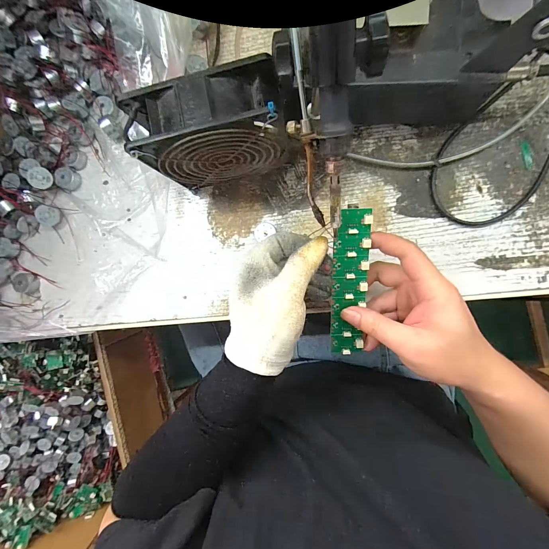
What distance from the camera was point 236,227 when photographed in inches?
12.75

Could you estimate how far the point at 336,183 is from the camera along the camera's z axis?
0.685ft

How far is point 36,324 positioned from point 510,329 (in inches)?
44.73

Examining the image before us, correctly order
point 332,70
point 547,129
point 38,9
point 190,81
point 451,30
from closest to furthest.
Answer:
point 332,70 < point 190,81 < point 451,30 < point 547,129 < point 38,9

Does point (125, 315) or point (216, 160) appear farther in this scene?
point (125, 315)

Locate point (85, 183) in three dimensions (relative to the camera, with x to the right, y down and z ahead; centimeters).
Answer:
(-22.8, -10.9, 34.4)

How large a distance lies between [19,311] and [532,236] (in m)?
0.582

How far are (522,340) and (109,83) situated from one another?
1.141 m

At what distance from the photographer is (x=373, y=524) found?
21.6 centimetres

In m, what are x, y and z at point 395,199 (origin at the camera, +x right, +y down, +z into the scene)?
(0.128, -0.079, 0.302)

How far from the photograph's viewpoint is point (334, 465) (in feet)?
0.866

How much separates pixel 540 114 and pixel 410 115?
12.2cm

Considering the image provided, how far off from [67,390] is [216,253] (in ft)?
1.264

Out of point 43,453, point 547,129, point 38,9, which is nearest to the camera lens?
point 547,129

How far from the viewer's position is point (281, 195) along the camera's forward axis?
0.318 m

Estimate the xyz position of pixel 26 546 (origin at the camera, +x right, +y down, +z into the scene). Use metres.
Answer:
(-0.397, 0.437, 0.459)

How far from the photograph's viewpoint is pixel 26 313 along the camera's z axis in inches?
13.74

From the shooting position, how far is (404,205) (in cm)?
30.1

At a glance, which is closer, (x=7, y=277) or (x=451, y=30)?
(x=451, y=30)

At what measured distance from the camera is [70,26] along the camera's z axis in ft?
0.972

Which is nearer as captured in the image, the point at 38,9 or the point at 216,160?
the point at 216,160

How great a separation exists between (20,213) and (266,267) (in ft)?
1.017

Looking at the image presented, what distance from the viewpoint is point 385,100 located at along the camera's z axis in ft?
0.960
